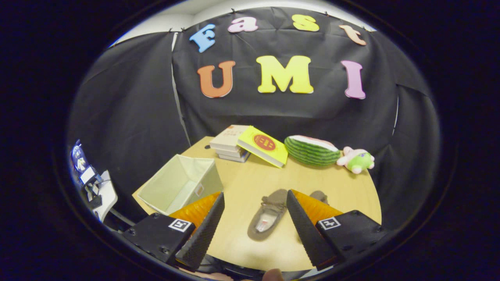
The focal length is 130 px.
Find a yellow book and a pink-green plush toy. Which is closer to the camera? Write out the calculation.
Yellow book: at (263, 146), depth: about 62.6 cm
Pink-green plush toy: at (357, 160), depth: about 42.0 cm
Comparison: 42.0 < 62.6
Closer: pink-green plush toy
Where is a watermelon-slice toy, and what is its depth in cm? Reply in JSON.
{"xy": [311, 150], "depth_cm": 53.5}
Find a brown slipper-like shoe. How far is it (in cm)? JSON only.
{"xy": [267, 214], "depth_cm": 33.9}
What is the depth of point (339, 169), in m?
0.541
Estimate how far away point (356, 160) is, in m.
0.427
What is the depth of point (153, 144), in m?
0.807
